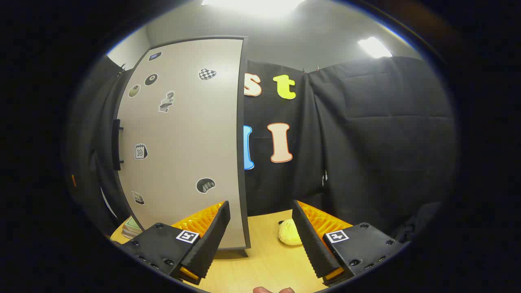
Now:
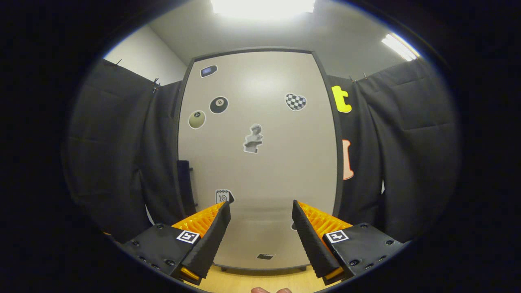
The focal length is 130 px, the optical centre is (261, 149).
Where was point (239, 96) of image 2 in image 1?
[167, 73]
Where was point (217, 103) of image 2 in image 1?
[150, 78]
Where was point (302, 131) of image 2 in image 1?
[205, 96]
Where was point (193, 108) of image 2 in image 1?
[135, 83]
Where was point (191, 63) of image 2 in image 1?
[147, 51]
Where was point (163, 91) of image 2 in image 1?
[124, 75]
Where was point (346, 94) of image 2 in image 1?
[292, 83]
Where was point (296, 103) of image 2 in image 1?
[207, 75]
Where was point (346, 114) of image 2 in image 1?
[289, 100]
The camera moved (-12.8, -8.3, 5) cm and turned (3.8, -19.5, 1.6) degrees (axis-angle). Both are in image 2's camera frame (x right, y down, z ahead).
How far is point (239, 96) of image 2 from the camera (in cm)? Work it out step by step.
In image 1: (167, 73)
Lens distortion: too large to triangulate
Estimated depth ≈ 26.5 cm
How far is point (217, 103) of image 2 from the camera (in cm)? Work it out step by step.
In image 1: (150, 78)
Lens distortion: too large to triangulate
Estimated depth ≈ 26.4 cm
